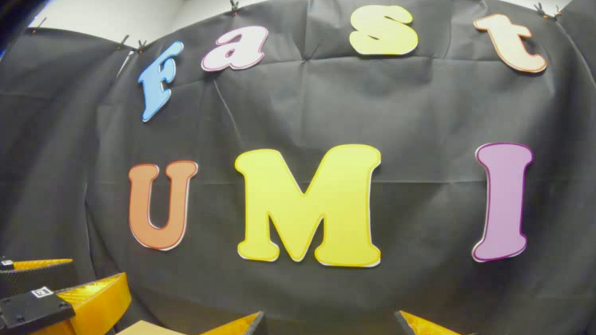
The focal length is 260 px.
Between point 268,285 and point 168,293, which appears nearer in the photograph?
point 268,285

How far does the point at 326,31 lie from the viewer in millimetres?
670

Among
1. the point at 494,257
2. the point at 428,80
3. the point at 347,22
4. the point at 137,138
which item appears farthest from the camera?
the point at 137,138

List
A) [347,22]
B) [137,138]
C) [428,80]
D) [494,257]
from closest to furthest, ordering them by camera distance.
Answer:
[494,257], [428,80], [347,22], [137,138]

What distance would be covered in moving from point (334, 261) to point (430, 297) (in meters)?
0.251

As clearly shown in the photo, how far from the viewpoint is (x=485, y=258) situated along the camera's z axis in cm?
42.7

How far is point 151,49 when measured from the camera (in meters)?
0.853

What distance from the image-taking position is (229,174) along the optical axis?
2.097 feet

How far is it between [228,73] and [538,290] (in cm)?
112.5

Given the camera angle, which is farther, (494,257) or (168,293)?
(168,293)

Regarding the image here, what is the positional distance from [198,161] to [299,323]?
548 mm

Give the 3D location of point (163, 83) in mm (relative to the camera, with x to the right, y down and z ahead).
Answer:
(-482, -355, 780)

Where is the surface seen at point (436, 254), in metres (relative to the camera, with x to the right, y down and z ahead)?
(0.296, 0.207, 0.464)

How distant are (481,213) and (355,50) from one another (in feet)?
1.875

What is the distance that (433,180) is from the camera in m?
0.503

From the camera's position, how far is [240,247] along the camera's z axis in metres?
0.590

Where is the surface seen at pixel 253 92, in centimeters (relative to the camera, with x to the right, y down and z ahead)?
(-12.4, -23.2, 66.9)

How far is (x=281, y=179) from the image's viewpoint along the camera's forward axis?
59.2 cm

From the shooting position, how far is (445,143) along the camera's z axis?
51.9cm

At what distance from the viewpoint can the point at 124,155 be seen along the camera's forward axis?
74.7 centimetres

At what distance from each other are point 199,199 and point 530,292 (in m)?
0.944

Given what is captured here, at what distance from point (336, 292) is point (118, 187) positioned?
78.6 cm
